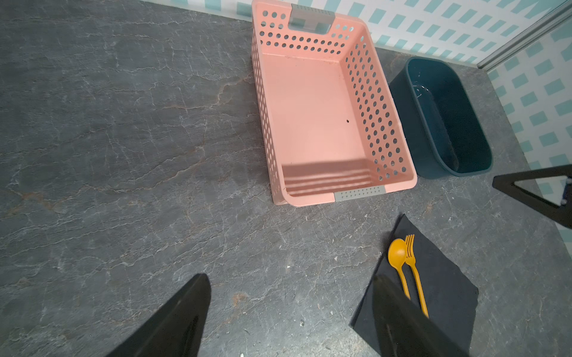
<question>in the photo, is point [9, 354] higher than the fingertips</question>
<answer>no</answer>
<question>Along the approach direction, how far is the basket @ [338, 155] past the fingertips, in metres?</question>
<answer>0.27</answer>
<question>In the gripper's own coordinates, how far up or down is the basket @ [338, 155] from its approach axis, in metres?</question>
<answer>down: 0.05</answer>
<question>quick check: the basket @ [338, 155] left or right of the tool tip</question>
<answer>right</answer>
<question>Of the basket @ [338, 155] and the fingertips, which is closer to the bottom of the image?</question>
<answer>the fingertips</answer>
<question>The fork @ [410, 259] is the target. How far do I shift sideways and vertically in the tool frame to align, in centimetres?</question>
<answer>right: 21, down: 19</answer>
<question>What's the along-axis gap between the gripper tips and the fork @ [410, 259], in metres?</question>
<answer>0.18</answer>
